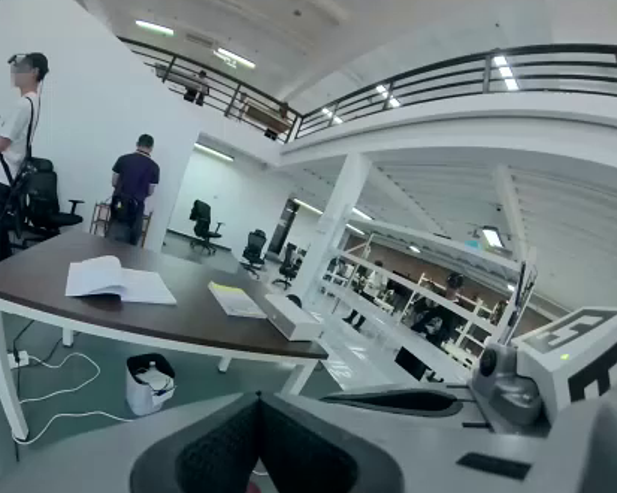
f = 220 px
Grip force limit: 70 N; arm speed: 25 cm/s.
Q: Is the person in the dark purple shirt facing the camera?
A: No, facing away
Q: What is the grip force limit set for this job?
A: 70 N
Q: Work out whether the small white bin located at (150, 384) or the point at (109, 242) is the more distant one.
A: the point at (109, 242)
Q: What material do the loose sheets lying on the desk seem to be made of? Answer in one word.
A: Paper
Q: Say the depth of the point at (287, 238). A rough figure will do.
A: approximately 21 ft
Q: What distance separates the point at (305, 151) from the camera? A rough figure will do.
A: approximately 14 ft
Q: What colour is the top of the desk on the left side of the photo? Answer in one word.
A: Brown
